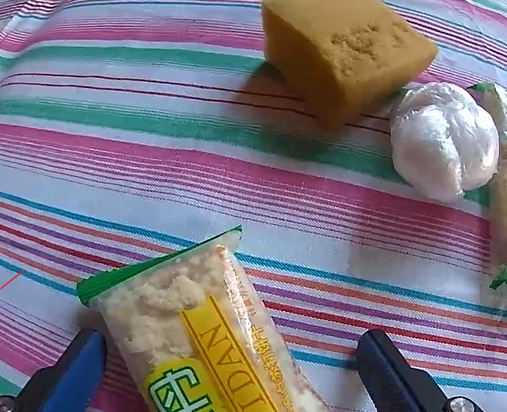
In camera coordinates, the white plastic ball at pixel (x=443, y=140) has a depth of 0.11m.
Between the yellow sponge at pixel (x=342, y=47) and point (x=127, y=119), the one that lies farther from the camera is point (x=127, y=119).
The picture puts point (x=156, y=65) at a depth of 0.17m.
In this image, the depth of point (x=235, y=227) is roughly 0.13m.
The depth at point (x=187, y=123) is 0.15m.
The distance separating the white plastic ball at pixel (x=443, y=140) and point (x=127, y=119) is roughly 0.14m.
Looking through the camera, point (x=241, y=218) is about 0.13m away.
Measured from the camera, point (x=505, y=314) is 0.11m away.
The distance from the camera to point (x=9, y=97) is 0.17m.
